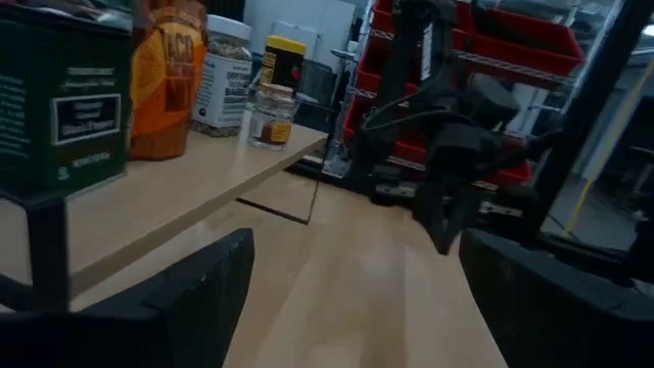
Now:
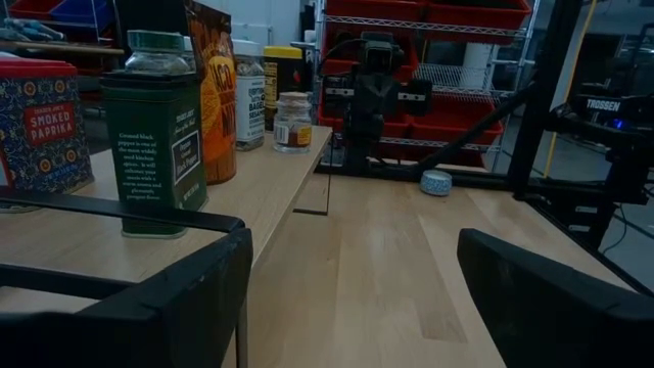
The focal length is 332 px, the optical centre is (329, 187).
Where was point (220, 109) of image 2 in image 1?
[164, 80]
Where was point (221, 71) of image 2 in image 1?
[180, 40]
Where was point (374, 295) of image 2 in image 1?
[321, 322]
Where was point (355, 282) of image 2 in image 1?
[306, 302]
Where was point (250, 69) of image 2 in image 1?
[234, 51]
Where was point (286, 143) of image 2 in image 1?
[259, 137]
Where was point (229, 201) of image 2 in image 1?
[151, 182]
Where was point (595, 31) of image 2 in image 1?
[653, 94]
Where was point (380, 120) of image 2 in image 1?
[390, 138]
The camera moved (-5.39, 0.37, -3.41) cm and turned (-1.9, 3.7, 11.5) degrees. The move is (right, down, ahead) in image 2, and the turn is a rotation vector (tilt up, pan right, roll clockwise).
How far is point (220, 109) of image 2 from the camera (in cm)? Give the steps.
Match in image 1: (164, 80)
Lens distortion: small
Without the rotation = (164, 80) rotated by (1.9, -3.7, -11.5) degrees = (114, 103)
Shift in x = 114 - 220 = -106 px
Pixels from centre = 114 - 329 = -215 px
Depth = (focal length × move right - pixels from centre × move ahead) / shift = (332 × (-5.39) - (-215) × (-3.41)) / (-106) = (-1789.48 - 733.15) / (-106) = -2522.63 / (-106) = 23.8 cm
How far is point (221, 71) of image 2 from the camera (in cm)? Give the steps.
Match in image 1: (180, 40)
Lens distortion: small
Without the rotation = (180, 40) rotated by (1.9, -3.7, -11.5) degrees = (122, 58)
Shift in x = 122 - 221 = -99 px
Pixels from centre = 122 - 329 = -207 px
Depth = (focal length × move right - pixels from centre × move ahead) / shift = (332 × (-5.39) - (-207) × (-3.41)) / (-99) = (-1789.48 - 705.87) / (-99) = -2495.35 / (-99) = 25.2 cm
